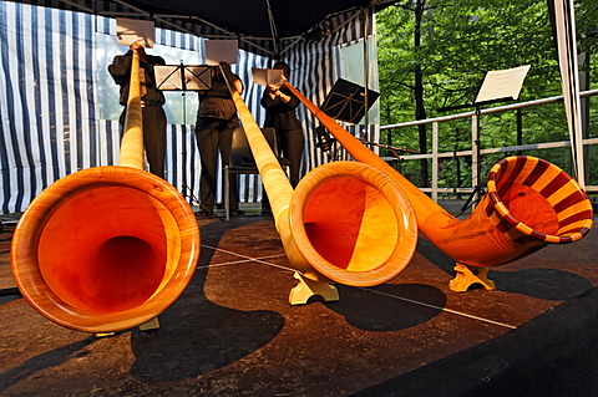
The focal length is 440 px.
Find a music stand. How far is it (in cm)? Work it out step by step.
Location: (183, 85)
Endpoints: (182, 64), (192, 200)
Size in pixels = √((192 − 182)² + (200 − 64)²) = 136 px
True size ≈ 142.1 cm
Depth = focal length × true size ÷ size in pixels = 440 × 142.1 ÷ 136 = 459.7 cm
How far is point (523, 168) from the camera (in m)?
1.64
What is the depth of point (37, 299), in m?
1.15
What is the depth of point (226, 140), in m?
5.47
